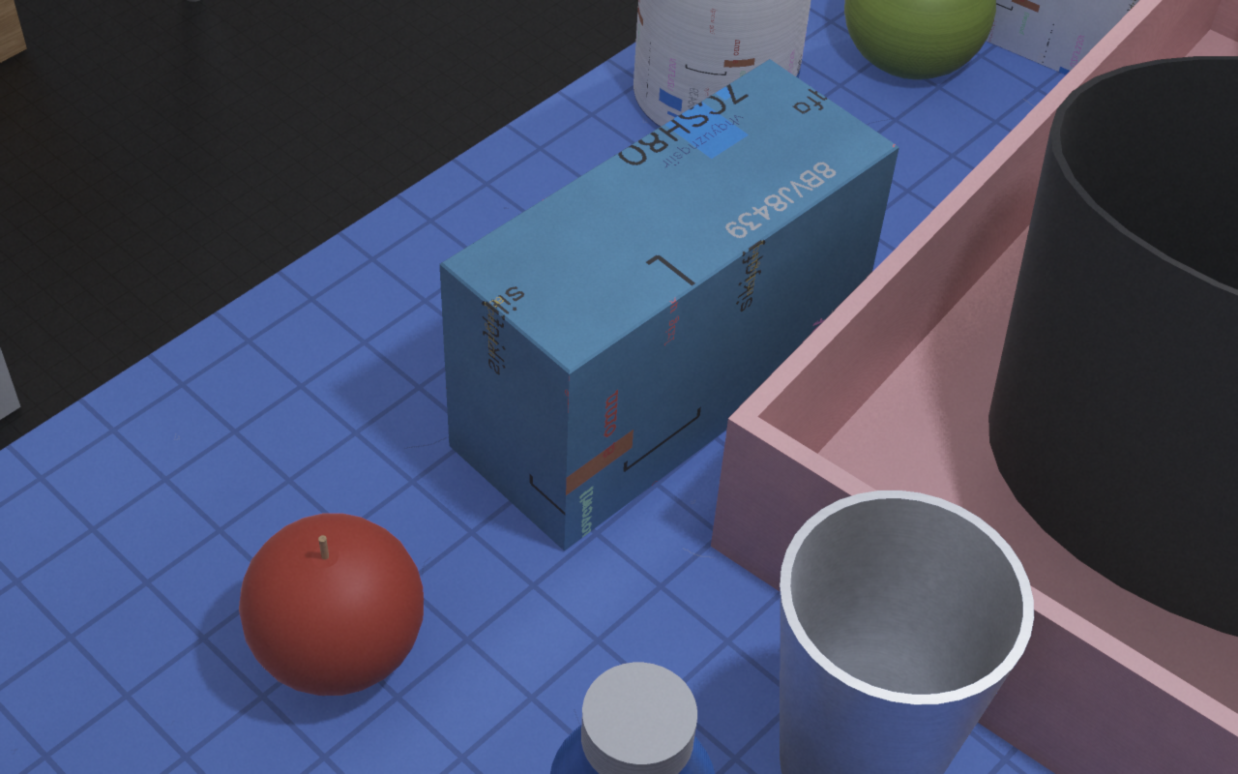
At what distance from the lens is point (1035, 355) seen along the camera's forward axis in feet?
1.942

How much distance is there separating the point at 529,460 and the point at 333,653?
0.103m

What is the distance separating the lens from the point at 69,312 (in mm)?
1896

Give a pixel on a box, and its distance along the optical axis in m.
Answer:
(656, 296), 0.600 m

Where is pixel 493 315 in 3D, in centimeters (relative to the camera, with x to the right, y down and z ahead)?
(-4.2, -2.4, 59.6)

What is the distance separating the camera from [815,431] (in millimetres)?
668

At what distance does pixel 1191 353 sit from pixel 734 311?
16.8cm

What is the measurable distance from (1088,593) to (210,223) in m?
1.498

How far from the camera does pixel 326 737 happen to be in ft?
1.980

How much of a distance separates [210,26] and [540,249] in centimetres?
170.6

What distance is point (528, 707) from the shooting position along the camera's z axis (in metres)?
0.614

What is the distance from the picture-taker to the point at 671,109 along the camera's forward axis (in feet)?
2.576

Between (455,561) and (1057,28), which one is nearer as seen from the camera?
(455,561)

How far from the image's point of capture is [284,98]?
83.65 inches

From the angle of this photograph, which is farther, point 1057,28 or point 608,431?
point 1057,28

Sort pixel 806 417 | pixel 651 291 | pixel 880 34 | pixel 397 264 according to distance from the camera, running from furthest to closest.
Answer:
pixel 880 34 > pixel 397 264 > pixel 806 417 > pixel 651 291

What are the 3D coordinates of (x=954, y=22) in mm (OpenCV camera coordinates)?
(147, -160, 788)

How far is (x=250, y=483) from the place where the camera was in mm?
669
